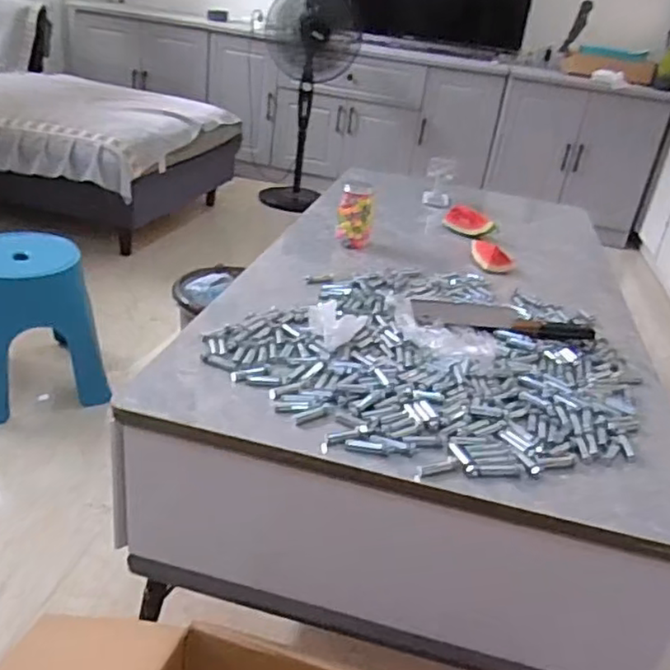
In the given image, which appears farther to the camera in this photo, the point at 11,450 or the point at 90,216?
the point at 90,216

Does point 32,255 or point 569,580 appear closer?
point 569,580

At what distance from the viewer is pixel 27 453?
1393mm

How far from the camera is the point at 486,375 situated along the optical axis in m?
0.907

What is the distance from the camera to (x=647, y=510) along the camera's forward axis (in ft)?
2.365

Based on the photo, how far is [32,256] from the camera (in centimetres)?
146.1

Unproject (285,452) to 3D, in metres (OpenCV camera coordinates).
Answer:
(-0.056, 0.133, 0.736)

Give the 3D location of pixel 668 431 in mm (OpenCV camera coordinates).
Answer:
(457, 132, 886)

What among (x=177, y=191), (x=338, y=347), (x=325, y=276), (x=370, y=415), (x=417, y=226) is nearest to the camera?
(x=370, y=415)

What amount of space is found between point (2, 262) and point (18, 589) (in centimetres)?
70.7

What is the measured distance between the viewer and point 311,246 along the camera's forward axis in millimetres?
1351

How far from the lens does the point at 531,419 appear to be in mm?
824

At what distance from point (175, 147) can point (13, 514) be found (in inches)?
57.55

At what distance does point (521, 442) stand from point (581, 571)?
154 millimetres

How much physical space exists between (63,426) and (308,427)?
0.903 meters

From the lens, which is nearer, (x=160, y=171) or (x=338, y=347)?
(x=338, y=347)

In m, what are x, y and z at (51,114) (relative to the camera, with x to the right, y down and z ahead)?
(-0.967, -0.751, 2.228)

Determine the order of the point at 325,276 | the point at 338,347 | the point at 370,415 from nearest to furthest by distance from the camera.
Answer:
1. the point at 370,415
2. the point at 338,347
3. the point at 325,276

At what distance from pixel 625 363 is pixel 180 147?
6.032ft

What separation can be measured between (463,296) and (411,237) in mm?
619

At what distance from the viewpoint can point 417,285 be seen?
1193 millimetres

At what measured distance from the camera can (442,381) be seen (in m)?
0.873

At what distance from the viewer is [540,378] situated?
92.7 centimetres
